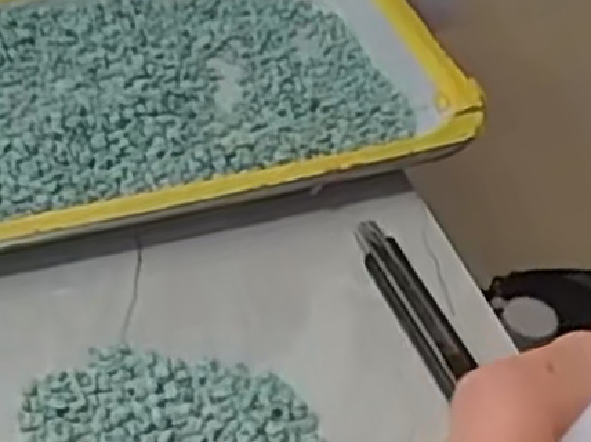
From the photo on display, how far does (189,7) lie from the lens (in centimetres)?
57.8

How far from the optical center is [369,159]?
461 mm

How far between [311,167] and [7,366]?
5.94 inches

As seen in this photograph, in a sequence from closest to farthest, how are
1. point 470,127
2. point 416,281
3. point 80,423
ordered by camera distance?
1. point 80,423
2. point 416,281
3. point 470,127

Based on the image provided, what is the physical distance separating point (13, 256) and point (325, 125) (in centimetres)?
15.8

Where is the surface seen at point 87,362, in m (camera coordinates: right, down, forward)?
(-0.076, 0.052, 0.394)

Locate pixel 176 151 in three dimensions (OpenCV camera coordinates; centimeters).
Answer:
(-5.3, -3.1, 47.6)

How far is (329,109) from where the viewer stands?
51.1cm

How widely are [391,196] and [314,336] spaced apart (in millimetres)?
87

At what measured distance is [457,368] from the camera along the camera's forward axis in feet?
1.30

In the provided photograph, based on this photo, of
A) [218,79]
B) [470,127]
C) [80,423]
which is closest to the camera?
[80,423]

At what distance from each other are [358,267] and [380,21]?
7.50 inches

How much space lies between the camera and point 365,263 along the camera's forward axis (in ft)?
1.43

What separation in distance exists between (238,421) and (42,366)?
77mm

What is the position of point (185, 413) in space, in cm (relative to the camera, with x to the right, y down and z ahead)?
(-3.8, 6.7, 37.5)

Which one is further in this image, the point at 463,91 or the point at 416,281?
the point at 463,91

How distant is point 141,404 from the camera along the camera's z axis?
376 mm

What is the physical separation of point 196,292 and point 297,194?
62mm

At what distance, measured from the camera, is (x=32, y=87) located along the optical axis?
1.715 ft

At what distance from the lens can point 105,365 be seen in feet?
1.28

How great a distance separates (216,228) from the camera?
0.45 m

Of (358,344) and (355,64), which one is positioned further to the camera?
(355,64)

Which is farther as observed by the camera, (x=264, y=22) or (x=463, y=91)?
(x=264, y=22)
